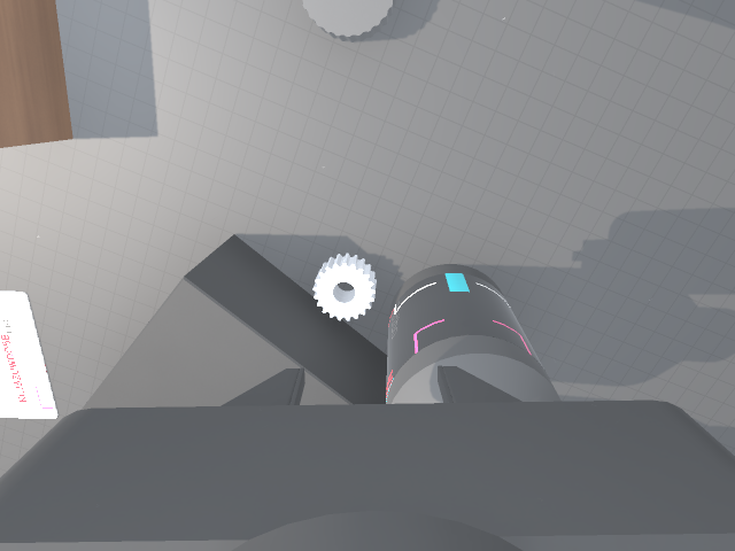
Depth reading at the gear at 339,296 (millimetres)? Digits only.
265
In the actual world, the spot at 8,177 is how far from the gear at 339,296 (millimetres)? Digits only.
186
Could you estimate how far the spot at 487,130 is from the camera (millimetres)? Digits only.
243
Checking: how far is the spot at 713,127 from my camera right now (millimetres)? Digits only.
237
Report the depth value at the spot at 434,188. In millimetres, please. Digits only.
254
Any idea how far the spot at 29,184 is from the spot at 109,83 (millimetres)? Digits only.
73
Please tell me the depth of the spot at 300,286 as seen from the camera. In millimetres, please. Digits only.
276
